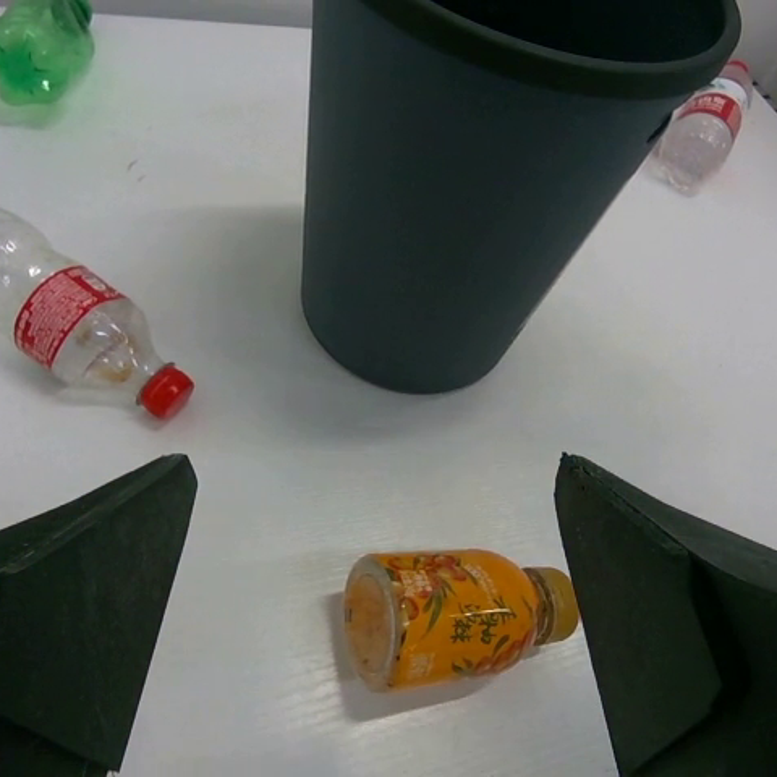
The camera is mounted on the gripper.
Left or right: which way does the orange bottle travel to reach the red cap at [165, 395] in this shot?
Left
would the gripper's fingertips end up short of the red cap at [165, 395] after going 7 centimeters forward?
Yes
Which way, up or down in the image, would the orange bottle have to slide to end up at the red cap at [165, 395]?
Up
